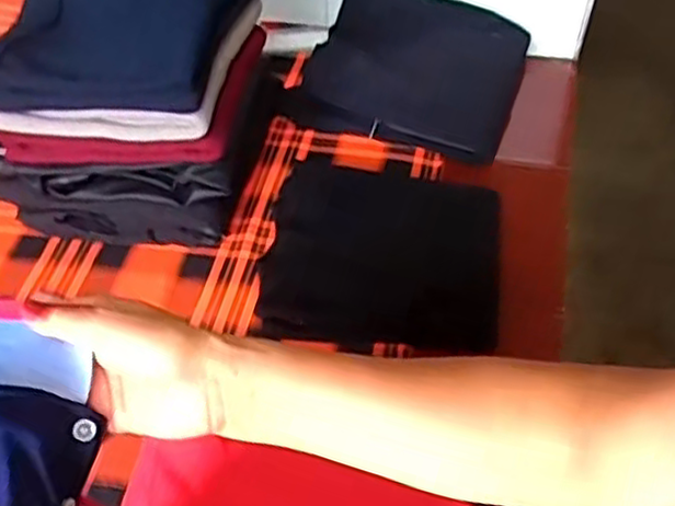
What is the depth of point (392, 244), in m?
1.031
